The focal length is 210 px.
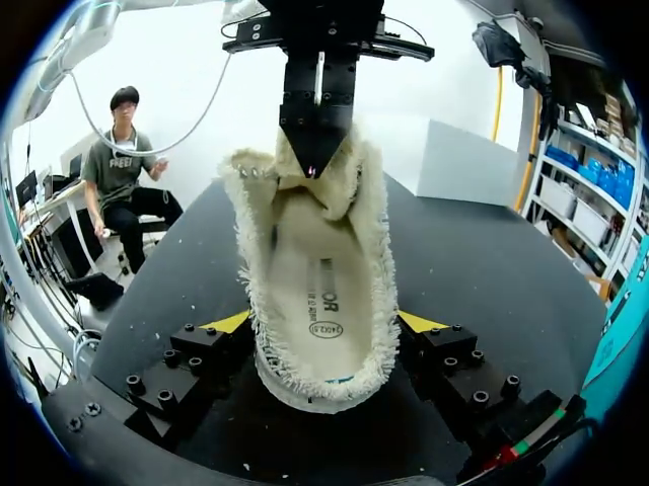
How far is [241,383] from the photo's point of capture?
0.304ft

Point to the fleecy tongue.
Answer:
[340, 188]

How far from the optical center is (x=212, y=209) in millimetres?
271

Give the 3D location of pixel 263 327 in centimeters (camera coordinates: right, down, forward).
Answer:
(-2.8, 4.0, 8.9)

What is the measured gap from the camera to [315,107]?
111 millimetres

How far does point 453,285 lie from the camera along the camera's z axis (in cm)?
16.8

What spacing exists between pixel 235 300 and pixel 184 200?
1.78 meters

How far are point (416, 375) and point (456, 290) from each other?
119 mm

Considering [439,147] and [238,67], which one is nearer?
[439,147]

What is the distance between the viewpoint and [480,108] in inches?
48.87

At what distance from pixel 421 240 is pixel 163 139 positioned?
5.926 ft

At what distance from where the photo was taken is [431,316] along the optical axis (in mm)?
139

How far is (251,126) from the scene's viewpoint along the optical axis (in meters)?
1.26

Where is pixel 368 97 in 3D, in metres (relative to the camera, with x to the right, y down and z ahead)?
(0.302, -0.996, 1.237)

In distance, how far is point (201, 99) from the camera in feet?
3.52

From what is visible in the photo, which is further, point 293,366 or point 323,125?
point 323,125

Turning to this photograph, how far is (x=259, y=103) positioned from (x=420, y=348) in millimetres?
1547
